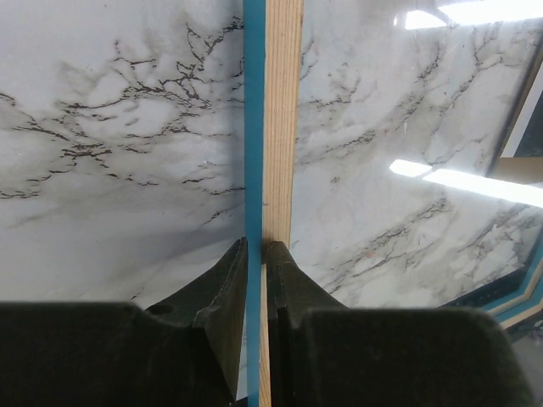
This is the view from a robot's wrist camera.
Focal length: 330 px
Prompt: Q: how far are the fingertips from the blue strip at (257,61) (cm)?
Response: 7.8 cm

